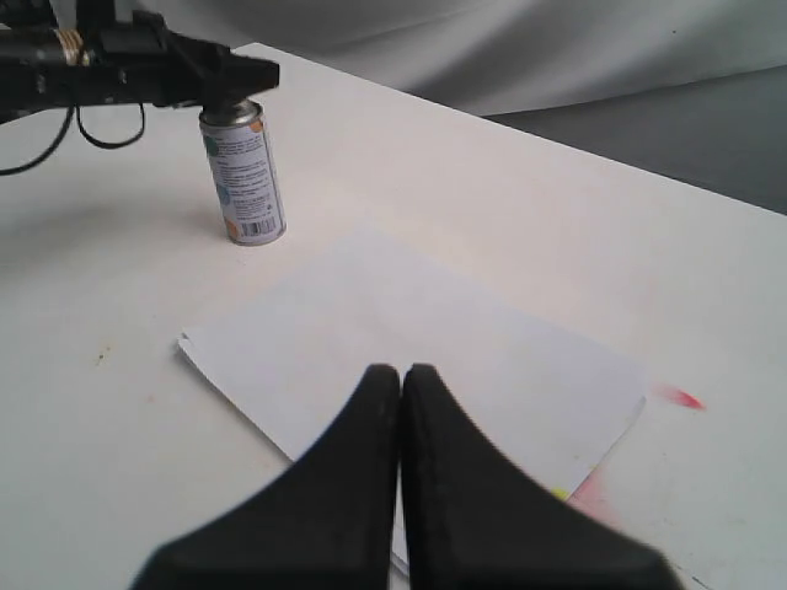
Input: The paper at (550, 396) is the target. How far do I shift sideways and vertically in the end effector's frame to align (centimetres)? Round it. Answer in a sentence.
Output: It's 12 cm right and 17 cm down.
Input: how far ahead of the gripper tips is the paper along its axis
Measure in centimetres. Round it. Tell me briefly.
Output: Something like 28 cm.
